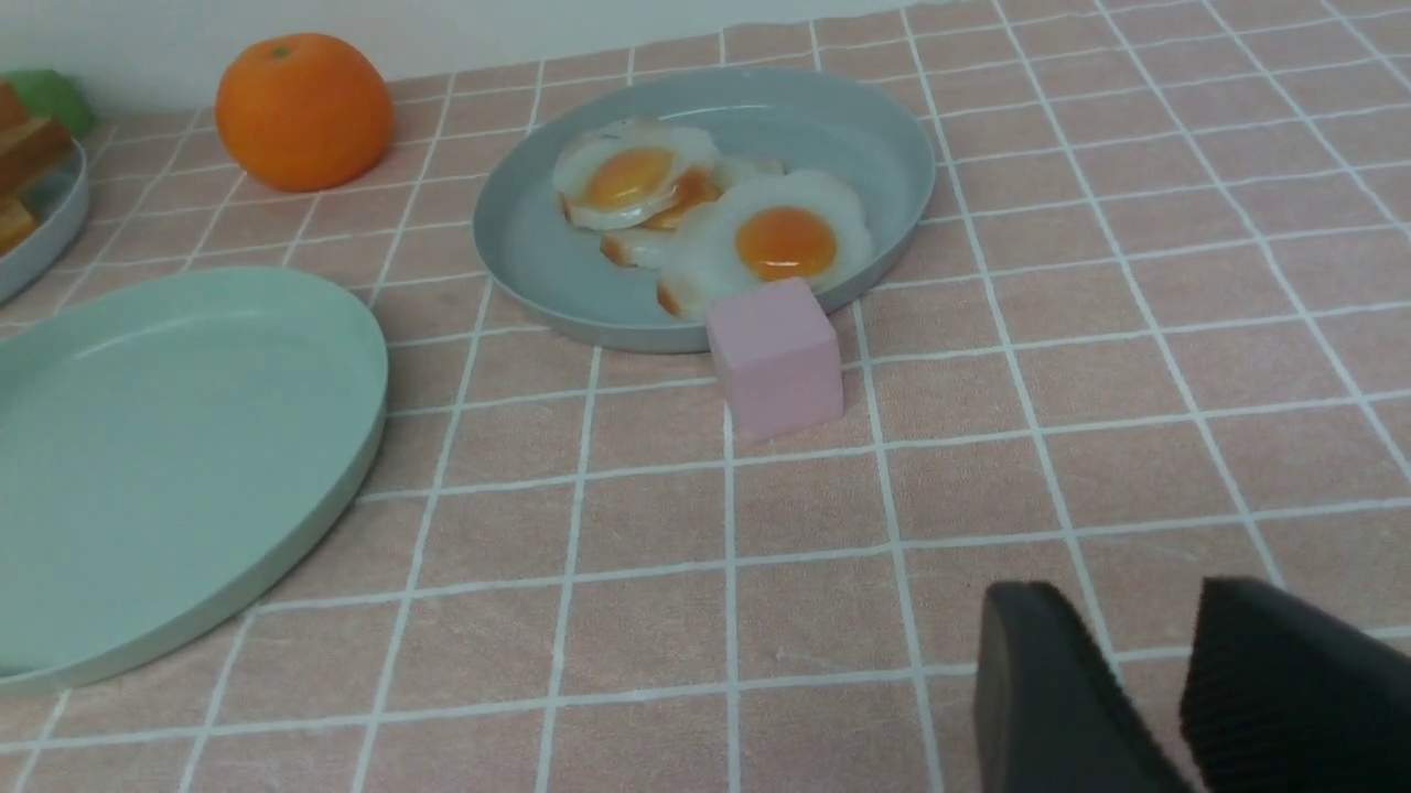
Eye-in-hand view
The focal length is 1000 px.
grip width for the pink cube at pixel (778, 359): 0.04 metres
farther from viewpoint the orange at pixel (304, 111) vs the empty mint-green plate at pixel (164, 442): the orange
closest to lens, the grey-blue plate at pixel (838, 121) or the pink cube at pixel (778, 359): the pink cube
